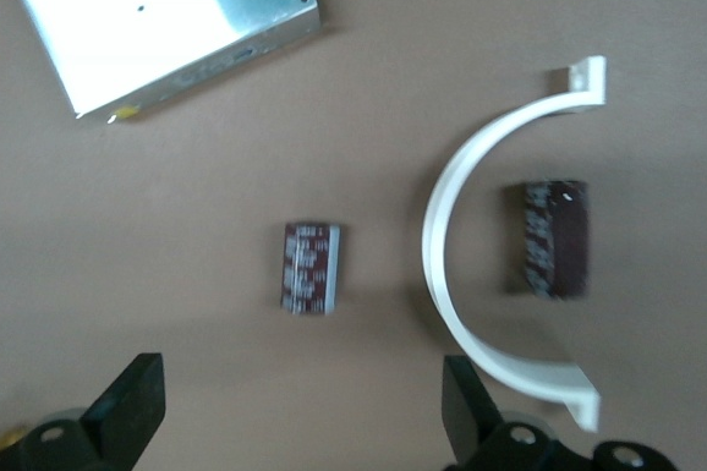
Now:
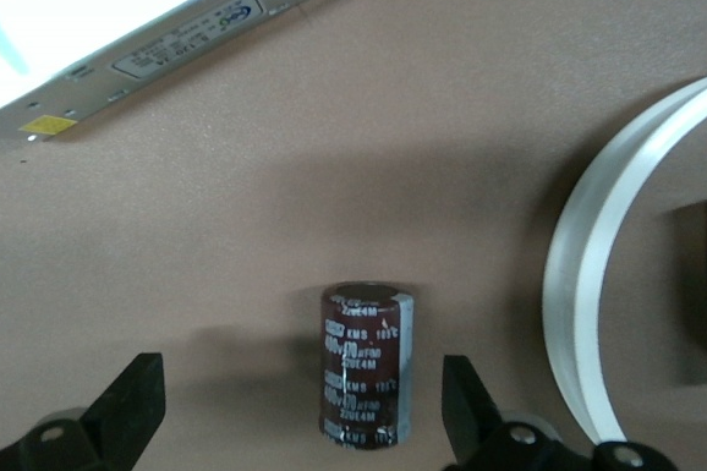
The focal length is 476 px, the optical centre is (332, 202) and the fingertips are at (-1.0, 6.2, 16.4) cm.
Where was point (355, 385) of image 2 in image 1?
[301, 276]
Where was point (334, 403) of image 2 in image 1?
[289, 287]
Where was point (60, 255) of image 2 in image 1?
[122, 195]
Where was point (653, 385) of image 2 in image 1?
[488, 296]
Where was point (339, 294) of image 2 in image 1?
[295, 223]
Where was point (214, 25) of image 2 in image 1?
[230, 59]
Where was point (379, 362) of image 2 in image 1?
[316, 263]
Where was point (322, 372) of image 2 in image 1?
[283, 269]
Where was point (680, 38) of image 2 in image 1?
[513, 82]
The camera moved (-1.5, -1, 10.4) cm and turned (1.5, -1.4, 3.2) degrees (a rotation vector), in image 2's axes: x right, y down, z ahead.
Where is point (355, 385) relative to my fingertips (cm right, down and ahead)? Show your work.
In image 1: (301, 276)
Lens distortion: small
Without the rotation = (301, 276) rotated by (-1.5, 1.4, -3.2) degrees = (317, 290)
Parallax in y = 290 − 385 = -95 px
Pixels from centre = 290 − 202 = 88 px
Depth = (focal length × move down − pixels from centre × move ahead) ÷ parallax = (476 × (-1) − 88 × 10.4) ÷ (-95) = (-476 − 915.2) ÷ (-95) = -1391.2 ÷ (-95) = 14.6 cm
Right of the camera = (x − centre x) × depth ÷ focal length = (355 − 332) × 14.6 ÷ 476 = 0.7 cm
Down from the camera = (y − centre y) × depth ÷ focal length = (385 − 202) × 14.6 ÷ 476 = 5.6 cm
From the fingertips = (right, down, depth) − fingertips = (0.7, 5.6, 14.6) − (-1.0, 6.2, 16.4) = (1.7, -0.6, -1.8) cm
If I closed now, would that point be between the fingertips? yes
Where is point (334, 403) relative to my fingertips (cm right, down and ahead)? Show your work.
In image 1: (289, 287)
Lens distortion: small
Without the rotation = (289, 287) rotated by (-1.5, 1.4, -3.2) degrees = (306, 302)
Parallax in y = 302 − 403 = -101 px
Pixels from centre = 302 − 202 = 100 px
Depth = (focal length × move down − pixels from centre × move ahead) ÷ parallax = (476 × (-1) − 100 × 10.4) ÷ (-101) = (-476 − 1040) ÷ (-101) = -1516 ÷ (-101) = 15.0 cm
Right of the camera = (x − centre x) × depth ÷ focal length = (334 − 332) × 15.0 ÷ 476 = 0.1 cm
Down from the camera = (y − centre y) × depth ÷ focal length = (403 − 202) × 15.0 ÷ 476 = 6.3 cm
From the fingertips = (right, down, depth) − fingertips = (0.1, 6.3, 15.0) − (-1.0, 6.2, 16.4) = (1.1, 0.1, -1.4) cm
If I closed now, would that point be between the fingertips? yes
